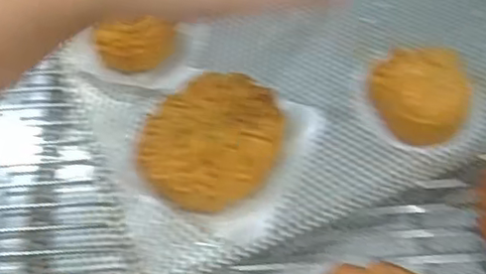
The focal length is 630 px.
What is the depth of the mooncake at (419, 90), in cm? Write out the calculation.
Edges: (367, 92), (472, 92)
Real span ≈ 6.4 cm
Apparent span = 472 - 367 = 105 px
Distance = focal length * real span / apparent span = 630 * 6.4 / 105 = 38.4 cm
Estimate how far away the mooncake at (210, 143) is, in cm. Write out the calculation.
Edges: (136, 143), (285, 143)
Real span ≈ 8.7 cm
Apparent span = 285 - 136 = 149 px
Distance = focal length * real span / apparent span = 630 * 8.7 / 149 = 36.8 cm
